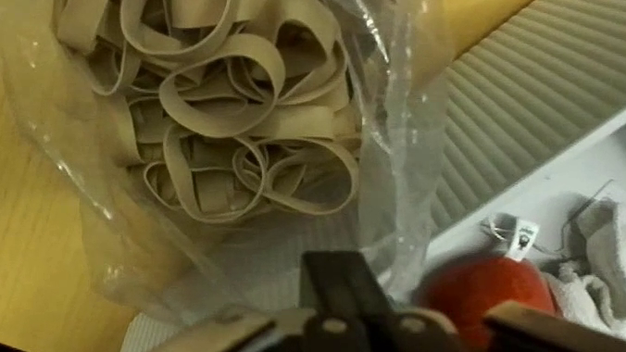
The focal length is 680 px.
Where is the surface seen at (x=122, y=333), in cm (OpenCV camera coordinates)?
(-13.7, 11.4, 47.3)

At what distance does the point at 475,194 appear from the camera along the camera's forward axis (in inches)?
11.45

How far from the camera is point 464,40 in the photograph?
411mm

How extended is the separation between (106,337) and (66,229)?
91 millimetres

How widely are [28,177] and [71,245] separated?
55mm

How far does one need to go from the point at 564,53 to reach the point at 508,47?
0.047 meters

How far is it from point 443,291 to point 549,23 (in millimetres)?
170

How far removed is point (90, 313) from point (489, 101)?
301mm

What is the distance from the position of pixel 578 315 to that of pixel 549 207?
7.2cm

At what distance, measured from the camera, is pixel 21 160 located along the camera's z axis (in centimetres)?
41.5

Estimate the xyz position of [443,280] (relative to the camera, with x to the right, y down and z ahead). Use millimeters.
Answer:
(83, 68, 449)

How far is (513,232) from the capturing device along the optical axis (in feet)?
1.481

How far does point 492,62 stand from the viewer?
377mm

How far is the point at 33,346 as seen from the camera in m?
0.471

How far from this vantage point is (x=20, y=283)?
450mm

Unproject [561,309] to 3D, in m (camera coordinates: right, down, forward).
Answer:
(0.148, 0.081, 0.427)

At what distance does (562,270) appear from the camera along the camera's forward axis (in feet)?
1.481

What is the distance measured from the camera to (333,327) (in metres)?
0.124
